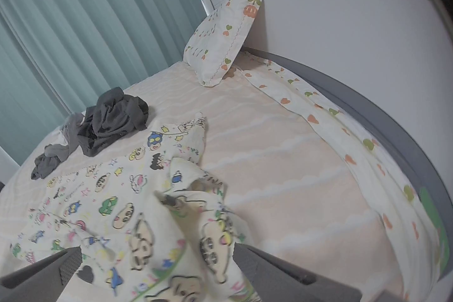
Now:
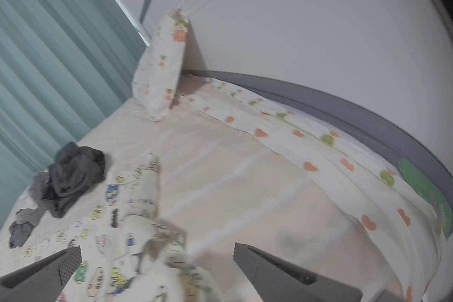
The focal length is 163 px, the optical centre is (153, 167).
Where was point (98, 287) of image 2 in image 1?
[125, 220]
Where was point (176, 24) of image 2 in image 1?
out of view
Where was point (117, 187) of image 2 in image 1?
[161, 135]
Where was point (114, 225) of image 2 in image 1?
[153, 167]
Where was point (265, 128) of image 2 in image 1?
[317, 117]
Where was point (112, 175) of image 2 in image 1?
[156, 125]
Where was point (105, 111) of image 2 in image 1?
[149, 71]
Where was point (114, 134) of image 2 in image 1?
[159, 91]
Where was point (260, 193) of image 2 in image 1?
[302, 169]
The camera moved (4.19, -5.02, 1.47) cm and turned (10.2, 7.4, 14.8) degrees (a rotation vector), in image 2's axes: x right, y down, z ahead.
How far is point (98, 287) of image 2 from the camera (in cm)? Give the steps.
Match in image 1: (125, 220)
Lens distortion: too large to triangulate
Depth by eye: about 22.0 cm
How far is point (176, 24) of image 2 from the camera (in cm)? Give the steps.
Match in image 1: out of view, so can't triangulate
Depth by eye: about 44.0 cm
